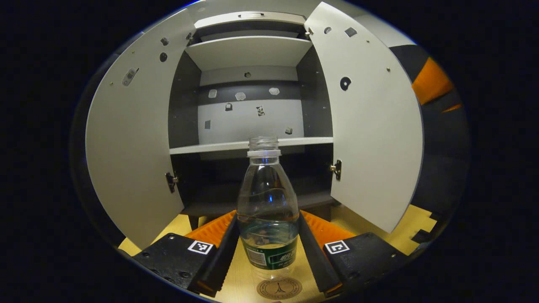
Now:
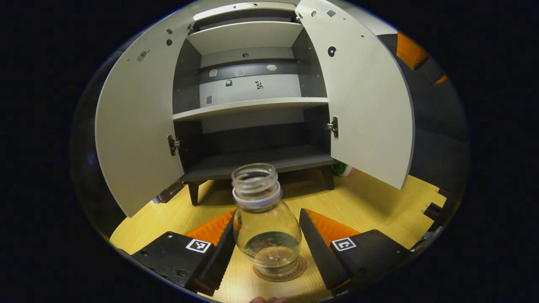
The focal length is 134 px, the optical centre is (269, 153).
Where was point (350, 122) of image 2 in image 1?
[354, 163]
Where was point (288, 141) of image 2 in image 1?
[287, 171]
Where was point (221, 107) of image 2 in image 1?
[220, 147]
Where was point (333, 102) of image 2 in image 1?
[339, 142]
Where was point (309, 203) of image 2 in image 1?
hidden
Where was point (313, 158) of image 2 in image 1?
[314, 197]
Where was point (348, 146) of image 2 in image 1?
[349, 189]
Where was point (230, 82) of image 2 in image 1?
[230, 106]
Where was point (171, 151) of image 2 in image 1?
[170, 188]
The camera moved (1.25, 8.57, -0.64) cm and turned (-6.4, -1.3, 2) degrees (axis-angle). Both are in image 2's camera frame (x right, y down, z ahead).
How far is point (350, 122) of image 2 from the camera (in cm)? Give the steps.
Same point in image 1: (354, 163)
Lens distortion: too large to triangulate
Depth by eye ≈ 27.6 cm
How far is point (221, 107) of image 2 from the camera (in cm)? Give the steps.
Same point in image 1: (220, 147)
Lens distortion: too large to triangulate
Depth by eye ≈ 30.9 cm
